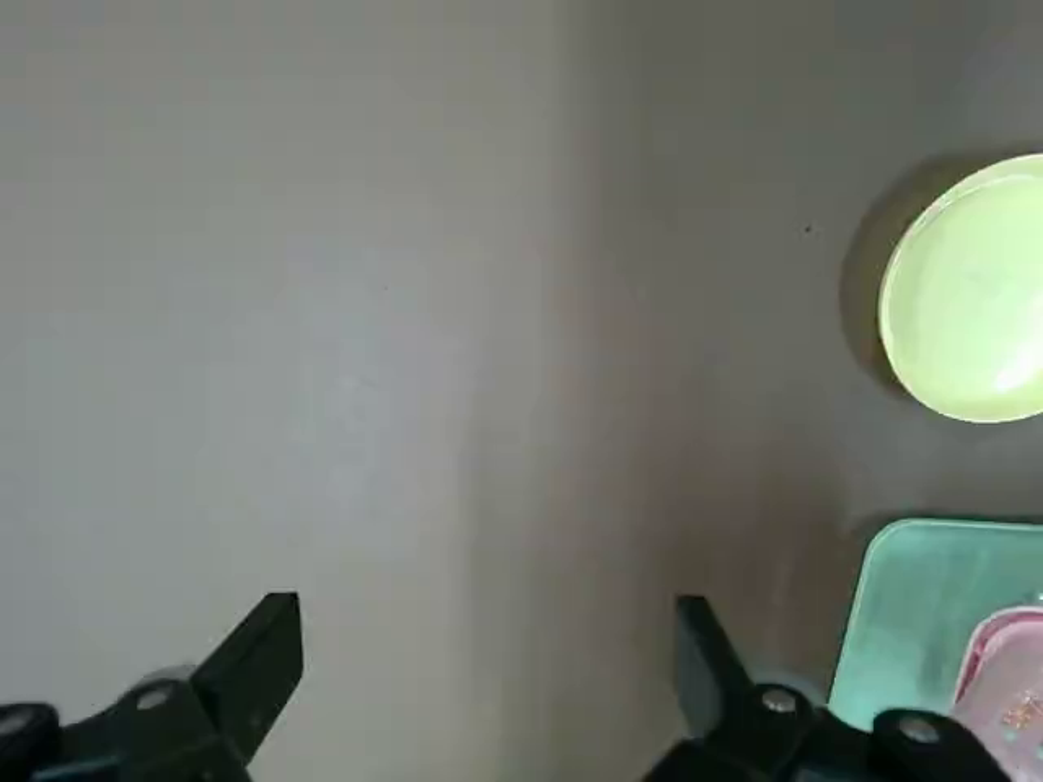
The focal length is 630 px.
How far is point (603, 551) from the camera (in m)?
0.51
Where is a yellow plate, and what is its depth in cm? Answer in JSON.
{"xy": [962, 292], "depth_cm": 45.2}
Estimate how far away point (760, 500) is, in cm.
50.0
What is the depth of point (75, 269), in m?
0.45
